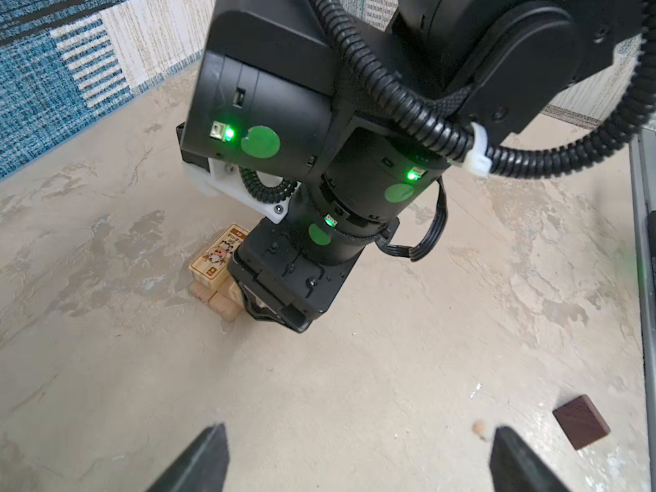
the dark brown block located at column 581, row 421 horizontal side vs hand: right
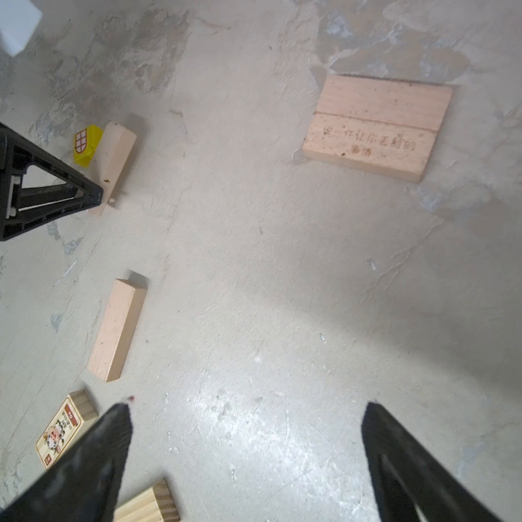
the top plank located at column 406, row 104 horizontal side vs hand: right
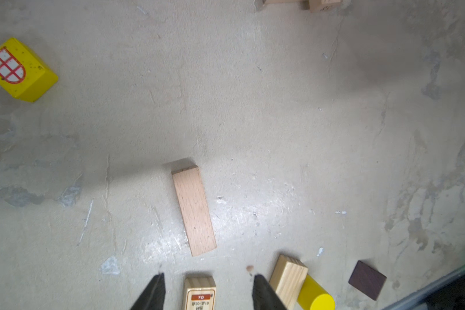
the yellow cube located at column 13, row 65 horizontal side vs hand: left
